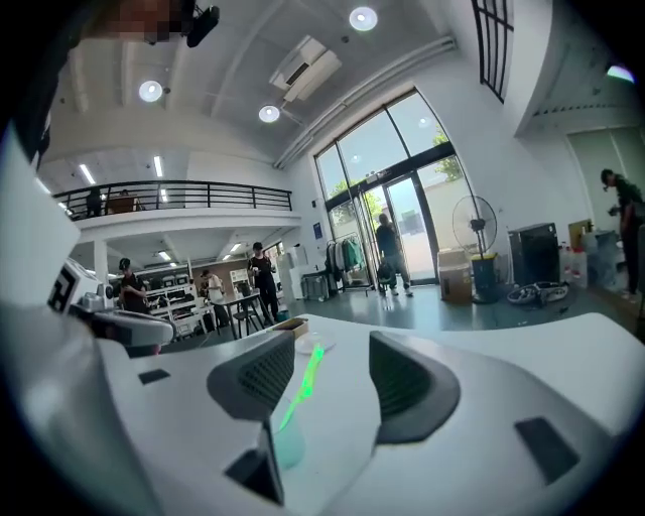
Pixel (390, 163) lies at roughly 3.23 m from the camera.
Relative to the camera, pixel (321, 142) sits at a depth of 4.14 m.
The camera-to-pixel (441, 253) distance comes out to 2.49 m.
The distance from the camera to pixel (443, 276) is 2.17 m.
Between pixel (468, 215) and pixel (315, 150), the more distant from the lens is pixel (315, 150).
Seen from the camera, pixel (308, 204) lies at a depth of 4.74 m.
